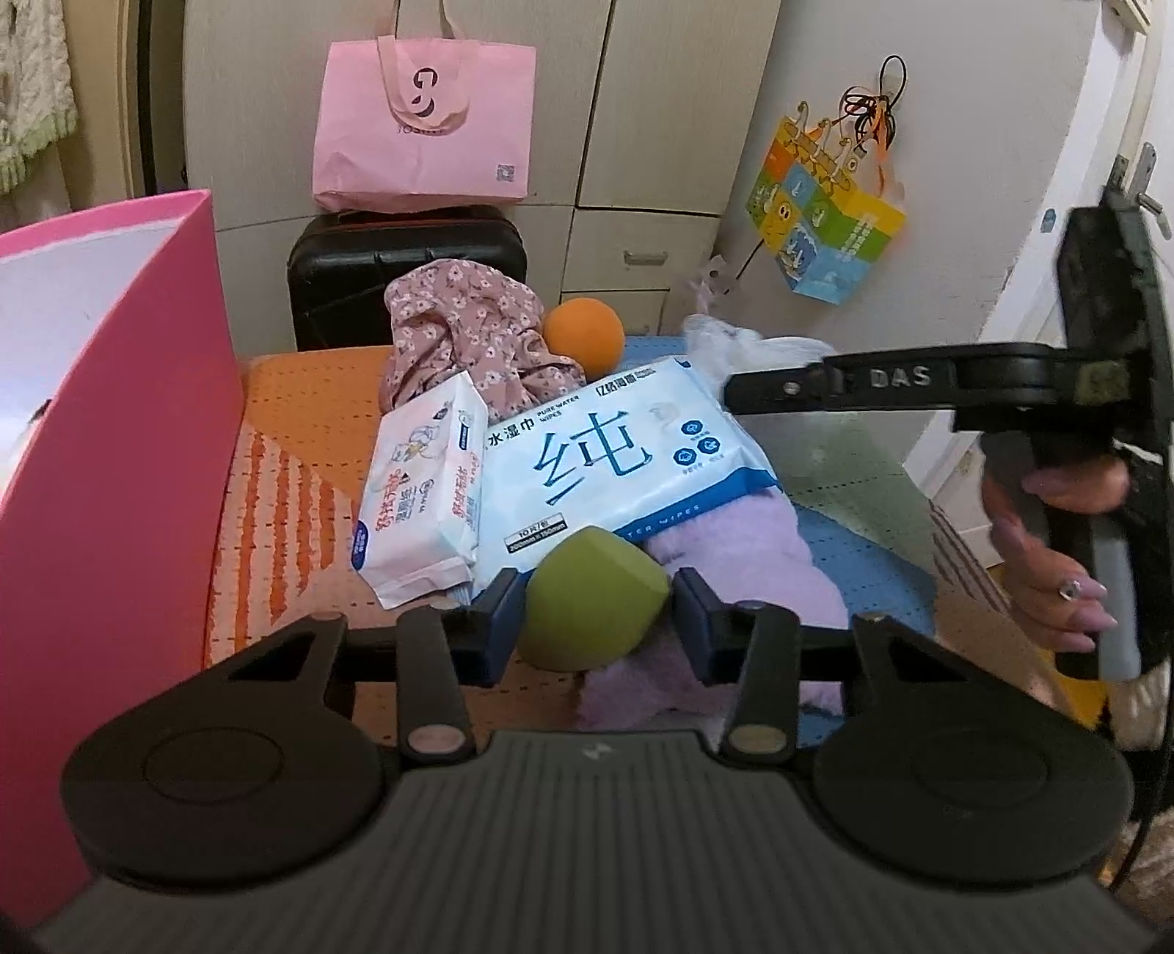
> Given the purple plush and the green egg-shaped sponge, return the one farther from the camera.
purple plush
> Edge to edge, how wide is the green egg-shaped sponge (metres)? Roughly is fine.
0.04
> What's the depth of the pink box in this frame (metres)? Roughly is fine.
0.12
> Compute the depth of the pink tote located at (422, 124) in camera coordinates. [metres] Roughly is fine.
0.65
